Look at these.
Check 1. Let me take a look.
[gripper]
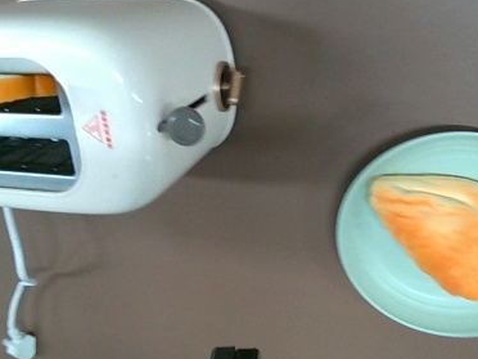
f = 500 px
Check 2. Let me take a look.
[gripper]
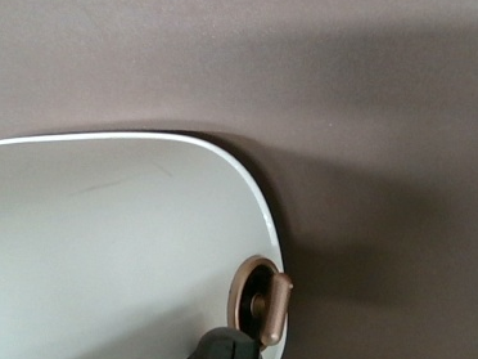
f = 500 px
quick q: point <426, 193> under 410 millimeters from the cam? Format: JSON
{"estimate": true}
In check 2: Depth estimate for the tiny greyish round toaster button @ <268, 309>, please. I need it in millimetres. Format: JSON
{"estimate_mm": 201}
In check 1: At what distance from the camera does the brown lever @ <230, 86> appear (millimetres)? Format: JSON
{"estimate_mm": 397}
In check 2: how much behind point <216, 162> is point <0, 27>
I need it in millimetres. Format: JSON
{"estimate_mm": 88}
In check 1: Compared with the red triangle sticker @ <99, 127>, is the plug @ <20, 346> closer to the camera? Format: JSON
{"estimate": false}
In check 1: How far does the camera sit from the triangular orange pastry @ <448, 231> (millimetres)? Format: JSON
{"estimate_mm": 382}
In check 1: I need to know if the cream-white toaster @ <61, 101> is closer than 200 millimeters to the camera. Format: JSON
{"estimate": false}
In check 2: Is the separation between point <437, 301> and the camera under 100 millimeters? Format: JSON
{"estimate": false}
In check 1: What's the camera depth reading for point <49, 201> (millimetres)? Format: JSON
{"estimate_mm": 343}
